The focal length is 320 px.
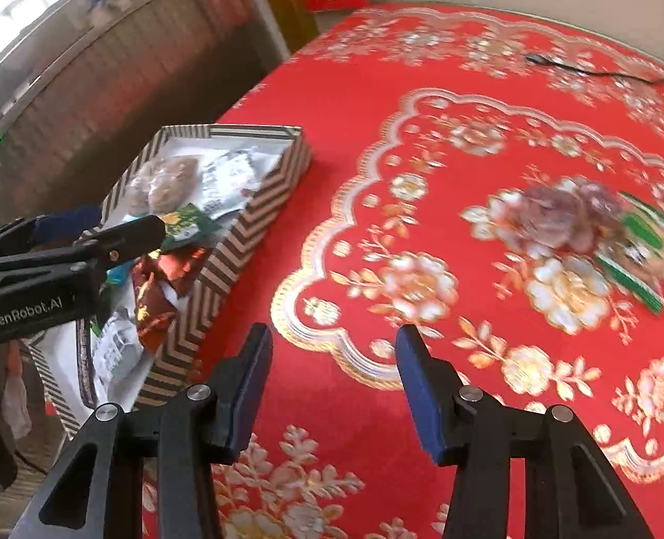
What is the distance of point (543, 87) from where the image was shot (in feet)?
0.803

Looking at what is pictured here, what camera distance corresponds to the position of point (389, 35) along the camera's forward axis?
369 mm

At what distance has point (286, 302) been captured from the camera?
0.709 ft

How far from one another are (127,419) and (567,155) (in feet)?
1.043

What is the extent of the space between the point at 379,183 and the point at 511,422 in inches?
8.05

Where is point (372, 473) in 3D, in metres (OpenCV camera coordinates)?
(0.022, 0.114, 0.152)

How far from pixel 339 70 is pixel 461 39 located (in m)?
0.176

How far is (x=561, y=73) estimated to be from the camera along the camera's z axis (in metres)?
0.248

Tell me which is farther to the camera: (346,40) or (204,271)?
(346,40)

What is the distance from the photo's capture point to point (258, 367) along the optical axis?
0.098m

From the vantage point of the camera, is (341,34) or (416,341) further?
(341,34)

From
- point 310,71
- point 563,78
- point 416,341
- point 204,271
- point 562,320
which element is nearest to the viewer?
point 416,341

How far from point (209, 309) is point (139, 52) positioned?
0.480 meters

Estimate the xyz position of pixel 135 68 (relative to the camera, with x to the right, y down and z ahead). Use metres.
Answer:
(-0.330, -0.332, 0.382)

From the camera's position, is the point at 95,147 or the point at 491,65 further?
the point at 95,147

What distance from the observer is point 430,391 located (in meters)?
0.080

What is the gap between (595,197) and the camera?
0.468ft

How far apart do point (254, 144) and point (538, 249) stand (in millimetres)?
260

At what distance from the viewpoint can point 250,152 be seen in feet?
0.907

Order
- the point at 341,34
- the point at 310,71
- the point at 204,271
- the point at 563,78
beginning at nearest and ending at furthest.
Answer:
the point at 204,271 → the point at 563,78 → the point at 310,71 → the point at 341,34

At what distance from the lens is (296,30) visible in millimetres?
570

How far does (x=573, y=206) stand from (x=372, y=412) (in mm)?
170

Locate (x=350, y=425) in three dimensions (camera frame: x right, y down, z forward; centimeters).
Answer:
(1.0, 8.9, 16.8)
